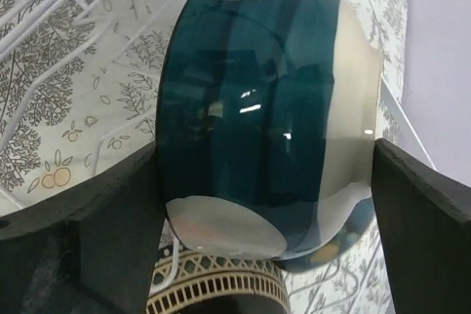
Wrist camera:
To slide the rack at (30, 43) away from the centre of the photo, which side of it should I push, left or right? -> right
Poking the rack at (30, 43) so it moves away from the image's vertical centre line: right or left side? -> right
